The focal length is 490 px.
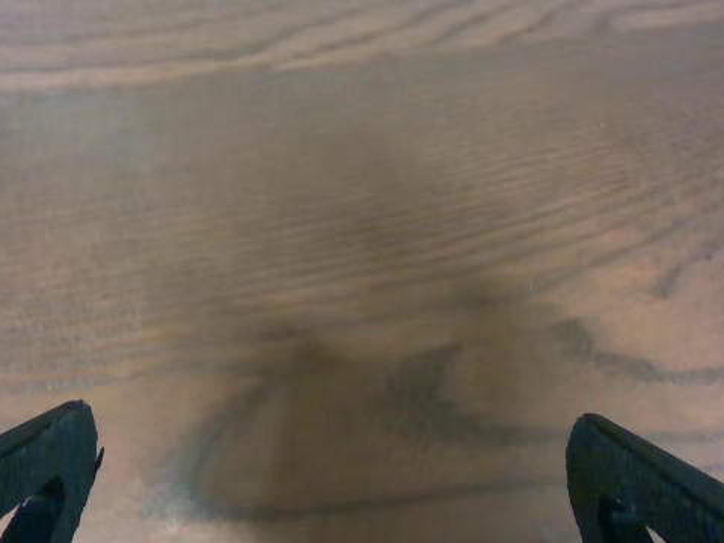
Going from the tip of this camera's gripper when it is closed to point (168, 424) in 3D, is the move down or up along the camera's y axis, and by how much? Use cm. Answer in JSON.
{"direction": "down", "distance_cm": 2.4}

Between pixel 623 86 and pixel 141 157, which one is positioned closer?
pixel 141 157

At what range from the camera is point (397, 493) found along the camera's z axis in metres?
0.180

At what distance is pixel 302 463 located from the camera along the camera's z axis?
181 mm

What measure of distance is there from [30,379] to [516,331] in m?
0.200

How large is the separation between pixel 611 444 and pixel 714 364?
0.174m

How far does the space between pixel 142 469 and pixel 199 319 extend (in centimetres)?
6.1

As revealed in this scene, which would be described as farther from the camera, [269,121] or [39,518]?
[269,121]

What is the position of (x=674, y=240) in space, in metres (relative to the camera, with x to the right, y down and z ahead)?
(0.153, -0.015, 0.249)

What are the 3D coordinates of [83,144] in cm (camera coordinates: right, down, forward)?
(-14.2, -6.5, 24.0)

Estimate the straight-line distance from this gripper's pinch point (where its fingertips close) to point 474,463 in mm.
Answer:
112

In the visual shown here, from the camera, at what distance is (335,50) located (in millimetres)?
294

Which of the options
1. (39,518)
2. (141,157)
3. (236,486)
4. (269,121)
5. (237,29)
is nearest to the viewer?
(39,518)

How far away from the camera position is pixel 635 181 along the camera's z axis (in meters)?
0.265

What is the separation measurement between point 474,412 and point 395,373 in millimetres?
34

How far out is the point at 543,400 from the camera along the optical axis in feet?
0.666

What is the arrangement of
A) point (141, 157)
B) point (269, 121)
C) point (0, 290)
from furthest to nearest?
point (269, 121), point (141, 157), point (0, 290)

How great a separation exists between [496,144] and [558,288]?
0.088 m

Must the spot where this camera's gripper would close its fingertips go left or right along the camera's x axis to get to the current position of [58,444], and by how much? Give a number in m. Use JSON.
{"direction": "left", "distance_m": 0.045}

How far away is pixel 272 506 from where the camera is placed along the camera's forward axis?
173 millimetres

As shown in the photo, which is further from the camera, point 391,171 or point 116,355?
point 391,171

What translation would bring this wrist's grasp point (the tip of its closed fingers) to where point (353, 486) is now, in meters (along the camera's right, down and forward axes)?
(0.003, 0.044, 0.084)

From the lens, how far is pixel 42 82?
0.257 meters

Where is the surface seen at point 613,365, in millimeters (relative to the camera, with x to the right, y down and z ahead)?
(106, 40, 213)

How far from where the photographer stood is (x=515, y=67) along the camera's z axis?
302 millimetres

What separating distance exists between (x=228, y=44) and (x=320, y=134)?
9.1cm

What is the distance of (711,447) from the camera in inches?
7.93
